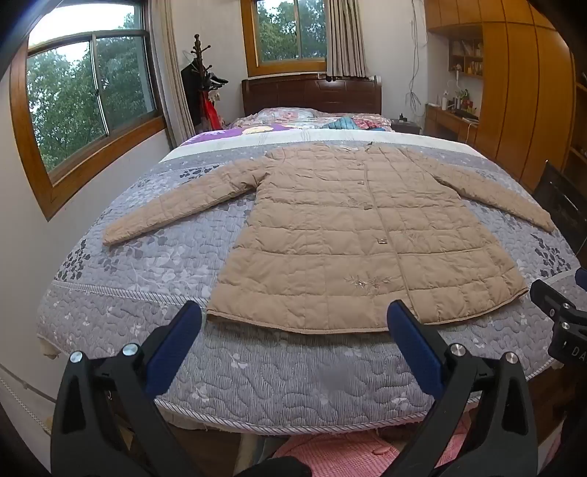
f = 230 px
[request] Guess how far the dark wooden headboard near column 312, row 94 is from the lens. I need it in centimetres. Answer in JSON.
[reply] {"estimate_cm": 242.4}
[request] How far is the point at column 269, row 72 from me, looking through this camera (centimetres)? Answer in JSON.
[reply] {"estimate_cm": 231.1}
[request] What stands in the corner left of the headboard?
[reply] It is a dark coat stand with something red hanging on it.
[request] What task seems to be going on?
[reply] A garment is laid out flat on a bed, seemingly to be folded.
[request] Report the depth value at the tan quilted coat near column 352, row 235. I need it in centimetres. Answer in JSON.
[reply] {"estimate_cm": 34.4}
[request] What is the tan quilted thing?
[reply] A long-sleeved coat or jacket.
